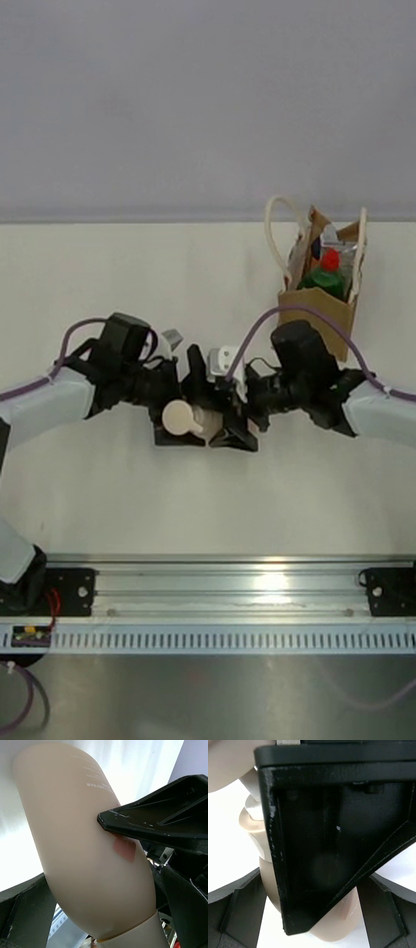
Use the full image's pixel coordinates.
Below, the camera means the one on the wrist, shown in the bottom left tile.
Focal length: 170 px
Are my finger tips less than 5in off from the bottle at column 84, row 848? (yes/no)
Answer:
Yes
